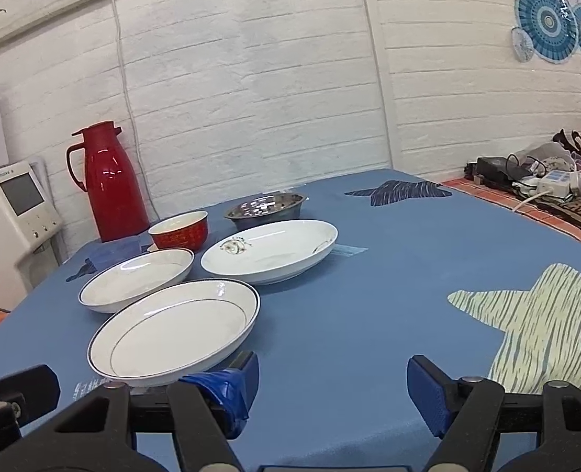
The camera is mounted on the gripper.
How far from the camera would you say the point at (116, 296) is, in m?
0.515
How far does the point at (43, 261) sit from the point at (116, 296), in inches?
23.5
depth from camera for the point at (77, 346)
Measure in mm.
409
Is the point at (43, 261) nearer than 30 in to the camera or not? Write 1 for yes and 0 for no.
0
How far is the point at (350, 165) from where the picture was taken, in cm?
106.7
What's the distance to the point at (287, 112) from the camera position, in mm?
1007
